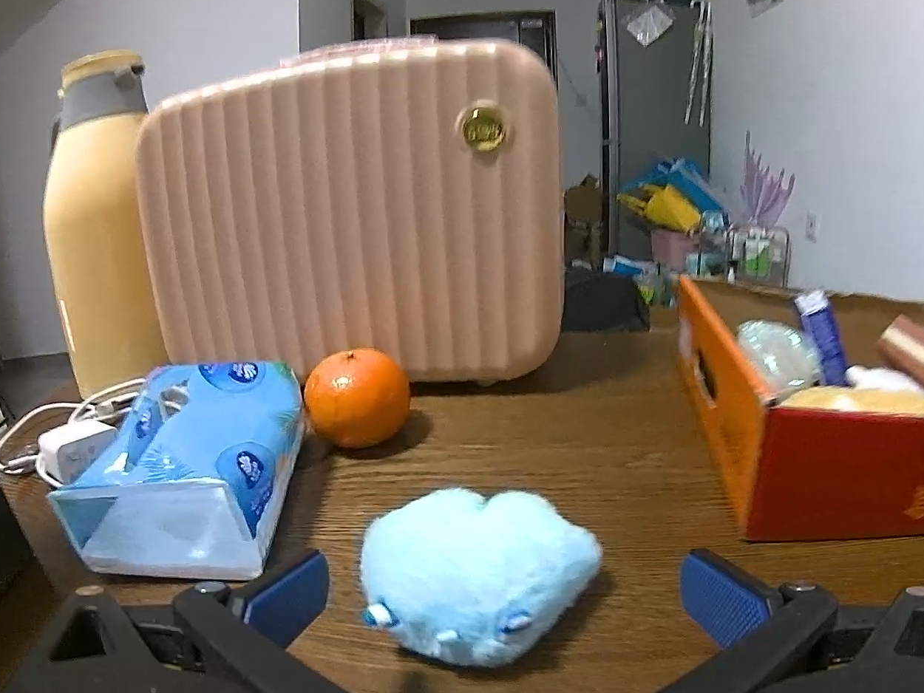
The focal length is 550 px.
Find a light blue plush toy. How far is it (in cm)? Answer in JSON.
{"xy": [477, 575], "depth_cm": 17.7}
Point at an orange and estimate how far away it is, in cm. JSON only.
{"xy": [358, 398], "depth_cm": 29.7}
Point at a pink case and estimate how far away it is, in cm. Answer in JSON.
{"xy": [355, 221], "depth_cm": 32.0}
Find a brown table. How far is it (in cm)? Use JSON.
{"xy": [584, 442], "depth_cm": 31.8}
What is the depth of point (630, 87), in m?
2.40
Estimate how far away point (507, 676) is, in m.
0.18
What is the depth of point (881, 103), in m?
1.02
